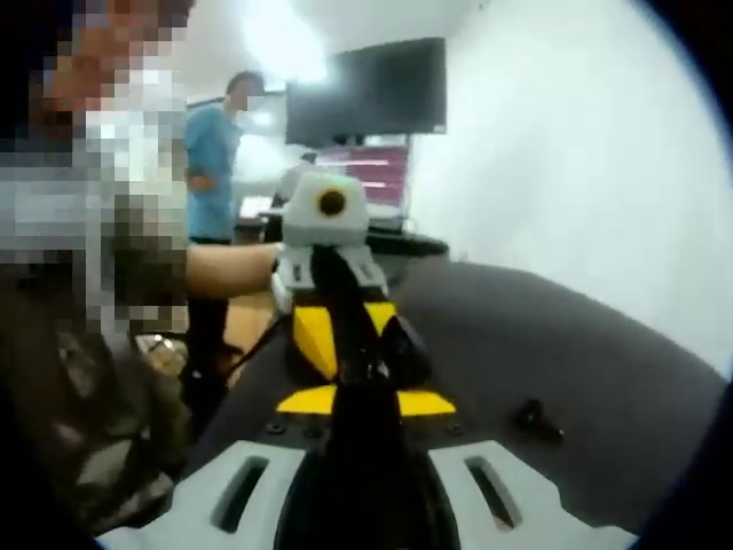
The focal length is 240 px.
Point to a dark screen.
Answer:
(367, 92)

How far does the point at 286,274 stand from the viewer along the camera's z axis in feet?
0.585

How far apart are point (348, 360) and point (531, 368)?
0.527 ft

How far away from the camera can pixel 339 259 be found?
0.213m

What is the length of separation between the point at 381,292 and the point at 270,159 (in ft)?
8.420

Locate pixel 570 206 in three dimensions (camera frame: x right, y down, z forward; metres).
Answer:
(0.606, -0.206, 0.510)

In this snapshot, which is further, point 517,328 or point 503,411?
point 517,328

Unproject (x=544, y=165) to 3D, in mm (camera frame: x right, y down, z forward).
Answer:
(597, -373, 593)

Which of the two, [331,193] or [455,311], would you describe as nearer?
[331,193]

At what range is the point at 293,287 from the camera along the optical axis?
16.7cm

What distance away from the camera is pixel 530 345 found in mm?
204

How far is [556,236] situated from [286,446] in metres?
0.834

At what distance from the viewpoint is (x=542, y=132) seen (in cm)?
56.0

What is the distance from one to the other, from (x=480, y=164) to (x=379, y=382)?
1174mm

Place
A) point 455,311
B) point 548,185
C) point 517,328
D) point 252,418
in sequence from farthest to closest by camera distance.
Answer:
1. point 548,185
2. point 455,311
3. point 517,328
4. point 252,418

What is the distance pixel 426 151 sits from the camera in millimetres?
1578

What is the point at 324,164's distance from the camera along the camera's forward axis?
839 millimetres

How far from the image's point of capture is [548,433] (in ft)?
0.297
